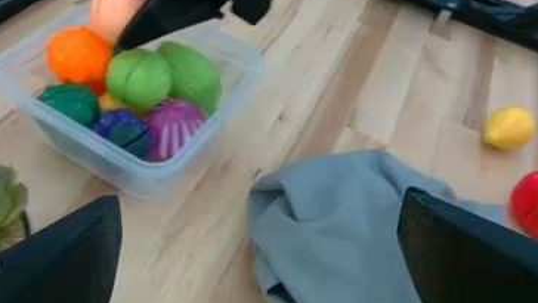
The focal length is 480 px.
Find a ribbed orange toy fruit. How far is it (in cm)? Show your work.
Location: (79, 50)
Edges: (46, 46), (106, 65)
Apparent span = √((106 - 46)² + (65 - 46)²) = 63 px
Physical span ≈ 5.1 cm
Depth = focal length × physical span / apparent span = 480 × 5.1 / 63 = 38.9 cm
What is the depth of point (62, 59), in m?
0.379
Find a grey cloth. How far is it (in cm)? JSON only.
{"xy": [334, 283], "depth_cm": 31.3}
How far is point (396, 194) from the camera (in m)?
0.355
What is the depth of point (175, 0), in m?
0.343
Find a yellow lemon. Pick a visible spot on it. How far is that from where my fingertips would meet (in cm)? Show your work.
Where the fingertips would meet: at (257, 214), depth ≈ 11.0 cm
Yellow lemon: at (512, 124), depth ≈ 46.1 cm
Ahead = object depth - fingertip depth = 46.1 - 11.0 = 35.1 cm
Right of the fingertips ≈ 28.0 cm
Down from the fingertips ≈ -2.4 cm
Total distance = √(ahead² + right² + down²) = √(35.1² + 28.0² + (-2.4)²) = 45.0 cm
